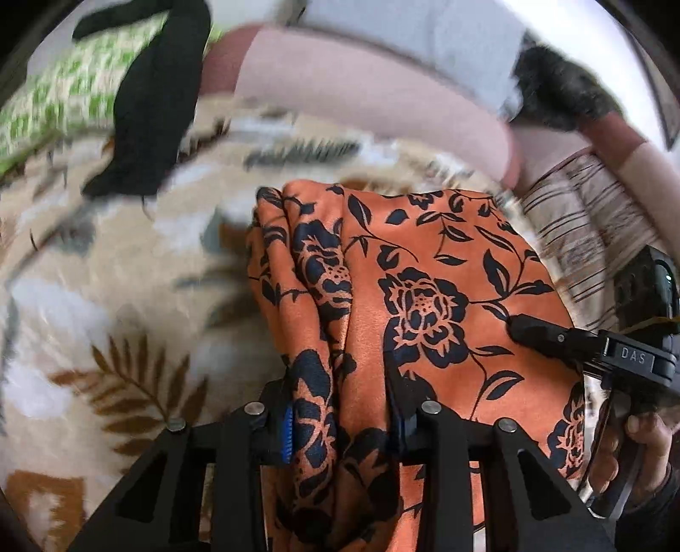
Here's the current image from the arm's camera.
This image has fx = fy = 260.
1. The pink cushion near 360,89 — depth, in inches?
14.7 in
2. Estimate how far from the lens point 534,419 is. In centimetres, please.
10.5 cm
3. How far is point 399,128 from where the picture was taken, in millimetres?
425 mm
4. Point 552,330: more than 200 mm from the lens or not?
no
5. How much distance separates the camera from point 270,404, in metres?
0.078 m
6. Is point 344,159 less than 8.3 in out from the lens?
no
